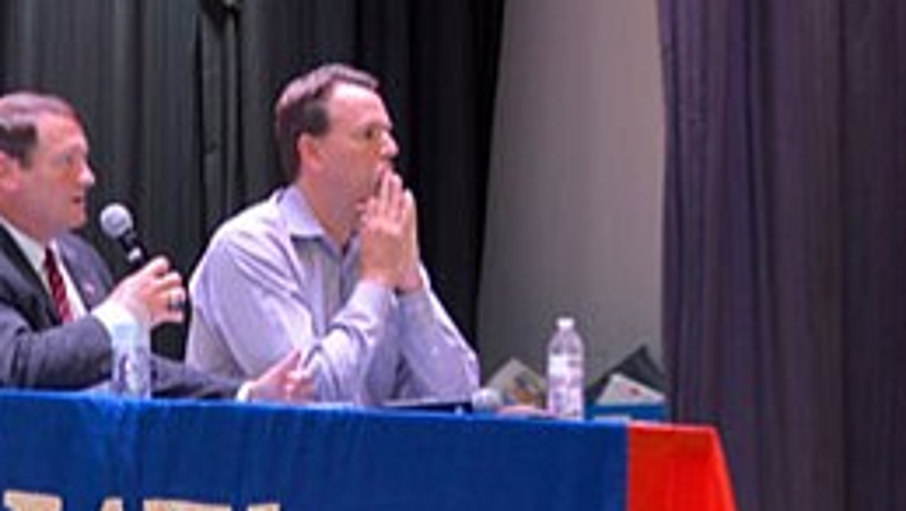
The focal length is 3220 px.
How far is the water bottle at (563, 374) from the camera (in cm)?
500.4
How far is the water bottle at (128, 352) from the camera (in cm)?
453.9
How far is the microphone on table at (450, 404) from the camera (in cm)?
482.8
